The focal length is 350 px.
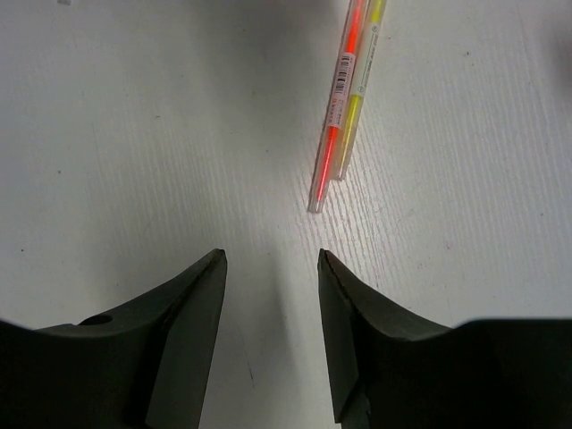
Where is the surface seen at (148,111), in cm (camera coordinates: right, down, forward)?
(-8.6, -6.8, 21.9)

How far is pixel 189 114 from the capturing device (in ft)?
0.721

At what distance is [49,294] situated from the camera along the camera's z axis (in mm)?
213

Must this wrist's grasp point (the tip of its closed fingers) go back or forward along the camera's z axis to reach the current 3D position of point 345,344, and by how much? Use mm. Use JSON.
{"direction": "back", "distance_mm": 63}

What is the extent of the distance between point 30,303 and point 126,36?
177 mm

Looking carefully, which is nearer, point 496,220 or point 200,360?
point 200,360

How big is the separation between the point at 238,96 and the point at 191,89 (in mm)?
30

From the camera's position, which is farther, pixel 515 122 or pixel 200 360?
pixel 515 122

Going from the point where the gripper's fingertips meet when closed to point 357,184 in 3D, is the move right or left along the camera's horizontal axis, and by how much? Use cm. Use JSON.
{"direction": "right", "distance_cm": 5.2}

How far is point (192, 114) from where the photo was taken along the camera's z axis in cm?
22.0

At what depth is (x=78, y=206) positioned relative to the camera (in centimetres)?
21.5

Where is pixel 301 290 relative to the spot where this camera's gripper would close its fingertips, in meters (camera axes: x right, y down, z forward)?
(0.016, 0.028, 0.070)

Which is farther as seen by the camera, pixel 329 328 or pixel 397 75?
pixel 397 75

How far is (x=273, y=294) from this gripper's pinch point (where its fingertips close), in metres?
0.075

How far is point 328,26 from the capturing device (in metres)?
0.226

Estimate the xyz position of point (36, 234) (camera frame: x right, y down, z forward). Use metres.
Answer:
(-0.154, 0.009, 0.213)

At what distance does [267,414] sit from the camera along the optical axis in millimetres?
216

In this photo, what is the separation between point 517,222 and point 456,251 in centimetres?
4.7

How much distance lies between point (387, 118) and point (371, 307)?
16.9cm

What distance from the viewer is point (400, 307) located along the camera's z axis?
3.51 inches

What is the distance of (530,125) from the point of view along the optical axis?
0.756 ft

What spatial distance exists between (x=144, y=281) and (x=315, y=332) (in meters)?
0.111

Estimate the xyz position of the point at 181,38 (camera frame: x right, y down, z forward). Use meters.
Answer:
(-0.067, -0.115, 0.221)

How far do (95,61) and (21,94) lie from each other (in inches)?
1.94

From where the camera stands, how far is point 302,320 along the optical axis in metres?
0.219
